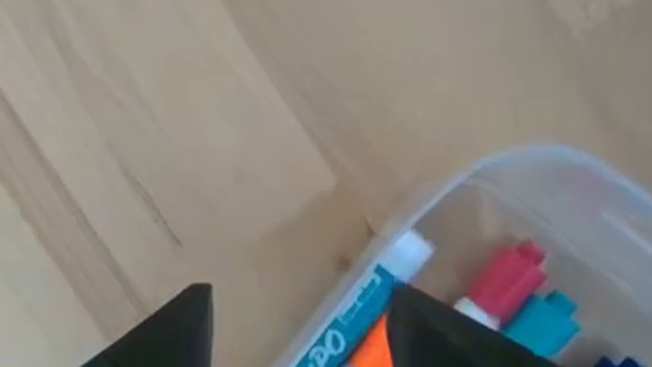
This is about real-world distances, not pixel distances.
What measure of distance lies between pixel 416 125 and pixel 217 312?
10.6 cm

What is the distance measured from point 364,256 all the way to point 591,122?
9.3 centimetres

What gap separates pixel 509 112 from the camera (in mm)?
206

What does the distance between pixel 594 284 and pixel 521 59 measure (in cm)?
8.7

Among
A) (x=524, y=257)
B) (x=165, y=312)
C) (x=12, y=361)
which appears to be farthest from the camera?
(x=12, y=361)

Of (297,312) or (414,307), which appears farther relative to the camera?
(297,312)

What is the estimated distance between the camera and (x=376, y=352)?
0.194 m

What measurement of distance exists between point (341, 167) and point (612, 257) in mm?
104

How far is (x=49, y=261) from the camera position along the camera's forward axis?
214 mm

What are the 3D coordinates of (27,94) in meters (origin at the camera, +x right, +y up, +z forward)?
(-0.121, 0.036, 0.208)

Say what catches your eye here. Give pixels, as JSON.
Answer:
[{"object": "clear tub", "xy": [594, 201]}]

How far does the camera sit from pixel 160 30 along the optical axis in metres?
0.205

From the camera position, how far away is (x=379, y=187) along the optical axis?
0.209 metres

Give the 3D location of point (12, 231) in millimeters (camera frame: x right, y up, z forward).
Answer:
(-132, -20, 214)

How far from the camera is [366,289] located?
192mm

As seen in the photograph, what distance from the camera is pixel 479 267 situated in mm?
211

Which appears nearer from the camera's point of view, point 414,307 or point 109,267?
point 414,307

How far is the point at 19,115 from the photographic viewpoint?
209 mm
